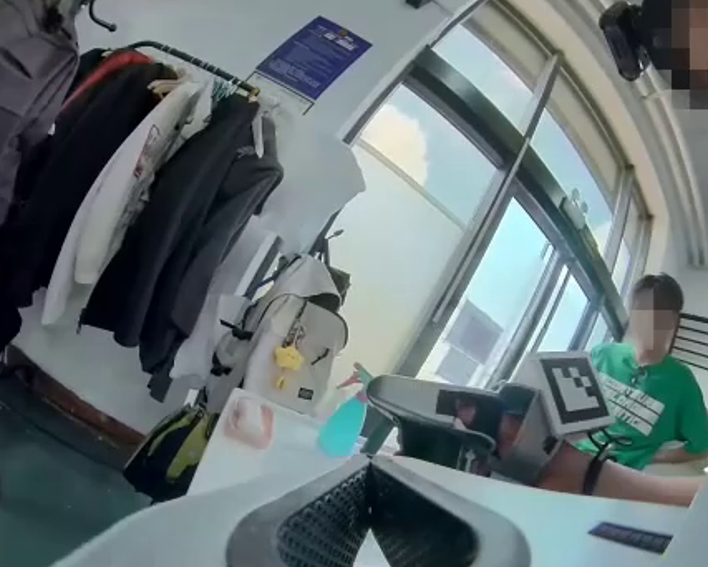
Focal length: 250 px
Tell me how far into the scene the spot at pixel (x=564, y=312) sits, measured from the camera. 69.2 in
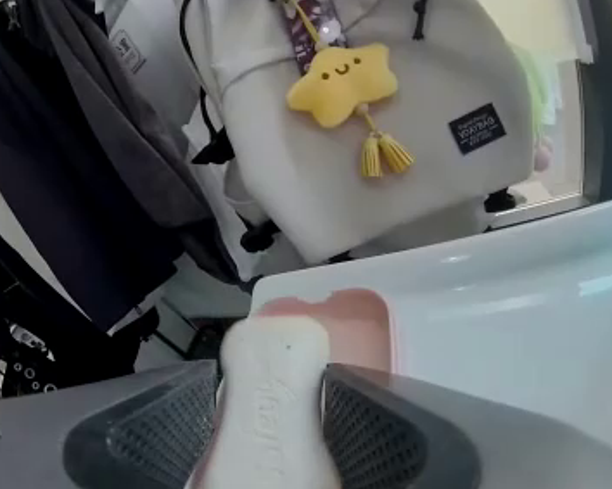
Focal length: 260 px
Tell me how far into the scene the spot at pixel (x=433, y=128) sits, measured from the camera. 7.7 in
